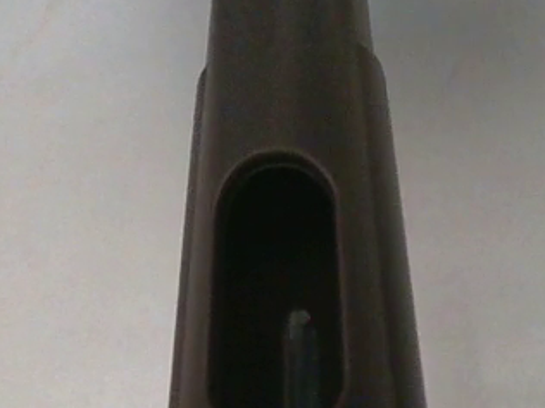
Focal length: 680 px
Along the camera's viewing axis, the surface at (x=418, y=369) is 5.8 cm out.
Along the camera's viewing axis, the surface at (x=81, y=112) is 24.8 cm out.
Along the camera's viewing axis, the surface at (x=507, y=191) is 18.0 cm out.
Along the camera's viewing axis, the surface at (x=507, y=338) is 16.4 cm out.
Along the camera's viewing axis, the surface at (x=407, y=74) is 20.7 cm out.
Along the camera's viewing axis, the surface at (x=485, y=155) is 18.7 cm out.
